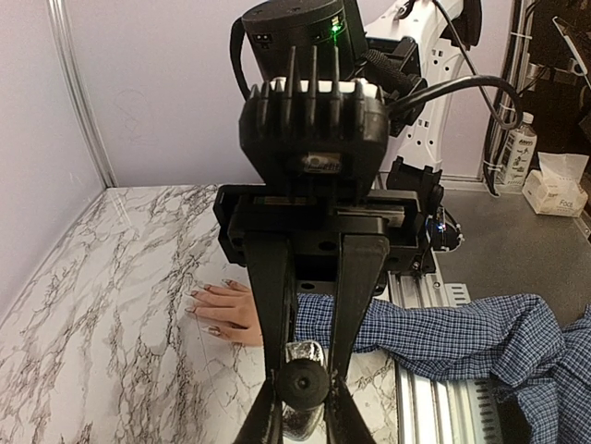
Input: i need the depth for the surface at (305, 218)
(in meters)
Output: 0.136 m
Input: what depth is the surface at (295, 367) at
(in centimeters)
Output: 7.9 cm
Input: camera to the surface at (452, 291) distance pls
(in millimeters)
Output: 440 mm
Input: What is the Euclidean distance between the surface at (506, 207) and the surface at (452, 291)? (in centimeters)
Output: 30.9 cm
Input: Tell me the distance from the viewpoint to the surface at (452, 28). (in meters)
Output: 0.268 m
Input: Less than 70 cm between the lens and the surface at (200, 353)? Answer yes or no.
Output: Yes
